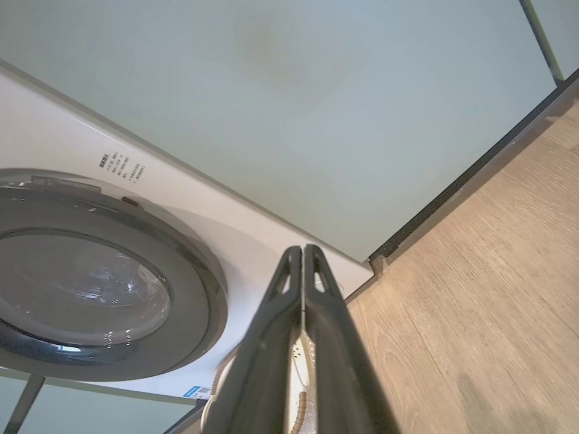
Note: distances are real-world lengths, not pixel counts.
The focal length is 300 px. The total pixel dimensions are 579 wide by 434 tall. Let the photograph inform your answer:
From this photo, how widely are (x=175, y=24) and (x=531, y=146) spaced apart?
58.3 cm

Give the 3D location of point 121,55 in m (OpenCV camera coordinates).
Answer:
(-0.171, -0.164, 0.301)

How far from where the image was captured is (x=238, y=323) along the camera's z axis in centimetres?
60.9

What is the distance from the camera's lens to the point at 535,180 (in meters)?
0.462

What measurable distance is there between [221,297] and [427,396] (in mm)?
362

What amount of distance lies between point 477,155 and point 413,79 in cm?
19.0

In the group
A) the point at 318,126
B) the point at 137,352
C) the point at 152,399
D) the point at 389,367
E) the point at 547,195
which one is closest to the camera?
the point at 318,126

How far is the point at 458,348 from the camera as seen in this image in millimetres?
438

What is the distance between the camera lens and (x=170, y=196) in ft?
1.331

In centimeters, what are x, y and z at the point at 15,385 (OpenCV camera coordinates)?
(-58.6, 36.1, 62.2)

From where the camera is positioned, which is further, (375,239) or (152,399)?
(152,399)

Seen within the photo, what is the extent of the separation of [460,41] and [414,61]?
0.064 metres

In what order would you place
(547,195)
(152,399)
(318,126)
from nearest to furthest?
(318,126)
(547,195)
(152,399)

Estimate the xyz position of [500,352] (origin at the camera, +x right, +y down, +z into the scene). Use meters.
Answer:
(0.298, 0.193, 0.392)

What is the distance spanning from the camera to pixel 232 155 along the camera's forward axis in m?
0.386

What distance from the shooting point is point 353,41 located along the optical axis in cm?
33.0

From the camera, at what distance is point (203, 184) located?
405 millimetres

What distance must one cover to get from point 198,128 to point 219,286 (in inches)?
9.79

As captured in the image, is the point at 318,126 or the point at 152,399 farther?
the point at 152,399

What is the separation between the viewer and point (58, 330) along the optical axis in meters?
0.555

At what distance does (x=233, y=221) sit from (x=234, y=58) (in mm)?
222

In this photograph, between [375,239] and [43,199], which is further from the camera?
[375,239]

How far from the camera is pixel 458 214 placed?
54.2cm
